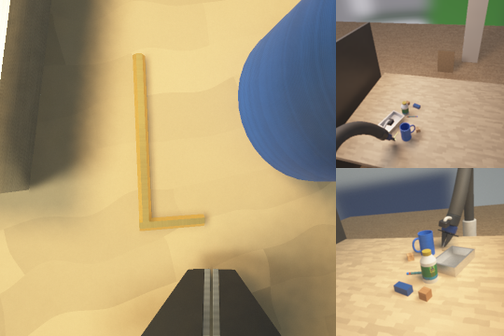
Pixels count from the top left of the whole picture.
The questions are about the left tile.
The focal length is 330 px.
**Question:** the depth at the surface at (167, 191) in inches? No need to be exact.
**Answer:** 5 inches

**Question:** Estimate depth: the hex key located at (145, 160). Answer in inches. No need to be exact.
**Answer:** 5 inches

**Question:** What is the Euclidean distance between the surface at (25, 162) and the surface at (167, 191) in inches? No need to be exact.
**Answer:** 2 inches

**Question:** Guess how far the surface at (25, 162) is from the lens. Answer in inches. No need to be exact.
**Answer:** 4 inches

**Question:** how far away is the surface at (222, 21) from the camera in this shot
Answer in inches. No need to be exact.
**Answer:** 5 inches

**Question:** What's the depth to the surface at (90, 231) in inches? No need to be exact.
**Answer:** 5 inches

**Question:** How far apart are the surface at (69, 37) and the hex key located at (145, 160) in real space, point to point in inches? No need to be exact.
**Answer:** 2 inches

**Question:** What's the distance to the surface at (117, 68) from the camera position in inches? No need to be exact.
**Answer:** 5 inches

